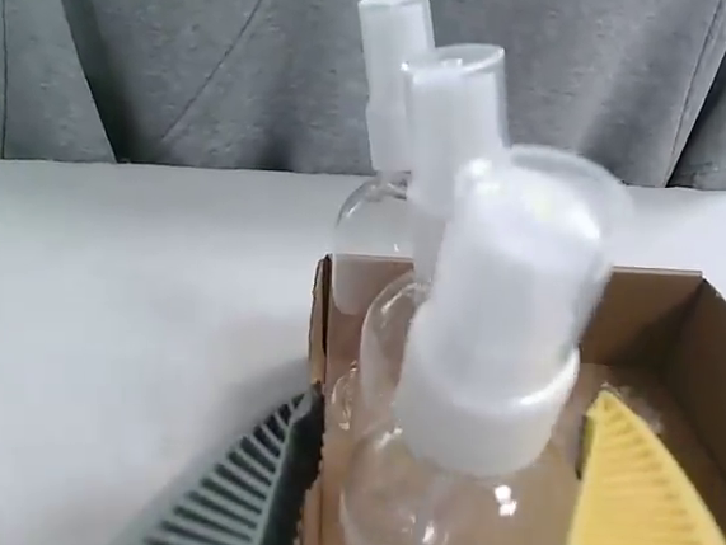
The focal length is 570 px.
Prompt: which one closer to camera, the spot at pixel (177, 306) or the spot at pixel (167, 89)?
Response: the spot at pixel (177, 306)

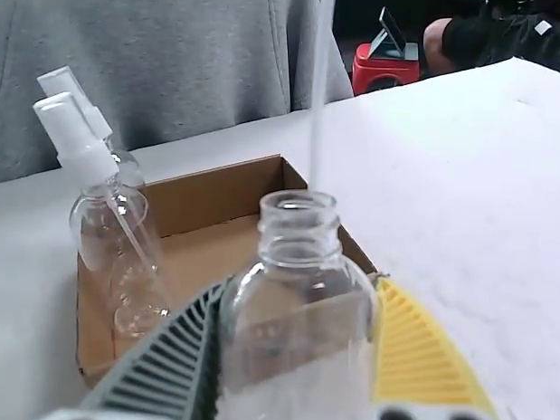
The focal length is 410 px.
Prompt: which one closer to camera, the spot at pixel (464, 377) or the spot at pixel (489, 75)?
Response: the spot at pixel (464, 377)

